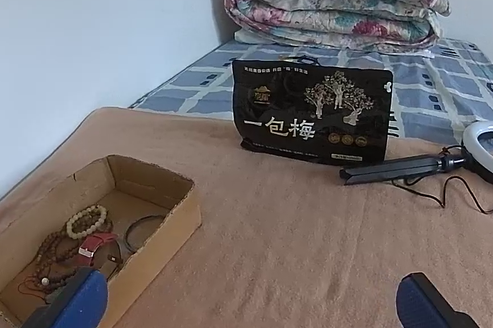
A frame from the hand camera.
Is the blanket seen at [336, 0] or the box seen at [133, 190] the nearer one?
the box

wondering how long the black snack bag seen at [295, 110] is
Report lengths in mm.
233 mm

If I'm looking through this camera, how far away is the black snack bag seen at [295, 110]? Report lengths in mm.
506 mm

